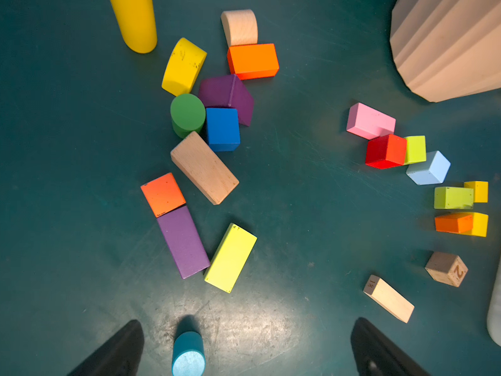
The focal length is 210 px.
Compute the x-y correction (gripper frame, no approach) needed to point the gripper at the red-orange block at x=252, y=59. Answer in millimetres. To center the red-orange block at x=252, y=59 on the tool axis, the gripper moves 6 mm to the right and 115 mm up.
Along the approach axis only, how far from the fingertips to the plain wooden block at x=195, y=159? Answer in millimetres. Roughly 121 mm ahead of the tips.
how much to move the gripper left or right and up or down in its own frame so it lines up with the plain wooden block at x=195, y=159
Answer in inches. You'd move 1.8 in to the left and 1.4 in up.
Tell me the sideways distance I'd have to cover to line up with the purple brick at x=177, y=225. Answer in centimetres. Close to 6.5 cm to the left.
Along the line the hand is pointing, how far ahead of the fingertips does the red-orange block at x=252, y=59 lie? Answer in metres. 0.191 m along the approach axis.
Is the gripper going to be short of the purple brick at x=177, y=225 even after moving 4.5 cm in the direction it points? Yes.
